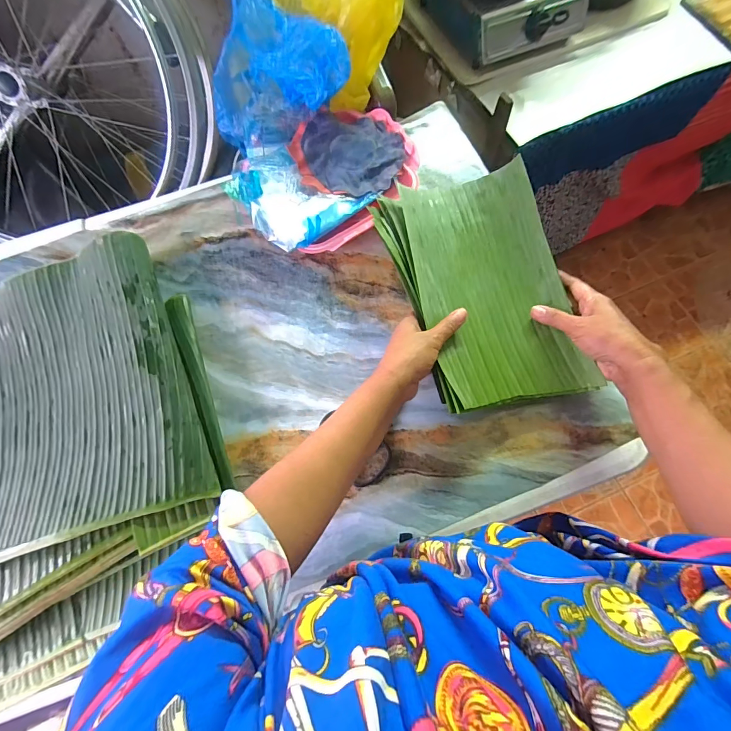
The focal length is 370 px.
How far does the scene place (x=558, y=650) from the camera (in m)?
0.178

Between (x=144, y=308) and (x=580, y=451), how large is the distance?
545 millimetres

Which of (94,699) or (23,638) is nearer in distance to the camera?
(94,699)

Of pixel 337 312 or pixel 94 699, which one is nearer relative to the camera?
pixel 94 699

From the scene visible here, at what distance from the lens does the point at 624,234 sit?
1.555m

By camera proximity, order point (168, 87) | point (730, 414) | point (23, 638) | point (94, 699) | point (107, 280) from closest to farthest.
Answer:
point (94, 699), point (23, 638), point (107, 280), point (168, 87), point (730, 414)

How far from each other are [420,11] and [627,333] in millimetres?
1054

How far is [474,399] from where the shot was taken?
15.97 inches

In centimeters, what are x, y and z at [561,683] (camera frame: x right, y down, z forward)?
(9.0, 14.5, 17.1)

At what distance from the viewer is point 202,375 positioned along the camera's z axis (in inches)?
18.66

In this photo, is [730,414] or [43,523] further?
[730,414]

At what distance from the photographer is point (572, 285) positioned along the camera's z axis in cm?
44.5

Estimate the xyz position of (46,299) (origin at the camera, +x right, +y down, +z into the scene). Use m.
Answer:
(-0.417, -0.086, 0.490)

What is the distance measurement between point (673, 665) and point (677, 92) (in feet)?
4.027

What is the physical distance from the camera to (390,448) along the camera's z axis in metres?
0.436

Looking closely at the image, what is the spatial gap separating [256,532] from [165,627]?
0.235 feet

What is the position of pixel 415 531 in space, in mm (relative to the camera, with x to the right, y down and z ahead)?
(54, 179, 403)

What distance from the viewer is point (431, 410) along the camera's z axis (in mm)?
458

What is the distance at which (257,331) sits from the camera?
19.86 inches

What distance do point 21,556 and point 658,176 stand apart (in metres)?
1.775

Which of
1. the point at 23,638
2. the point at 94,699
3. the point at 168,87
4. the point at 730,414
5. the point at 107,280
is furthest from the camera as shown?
the point at 730,414

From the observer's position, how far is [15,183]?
678mm

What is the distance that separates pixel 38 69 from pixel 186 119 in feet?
0.791
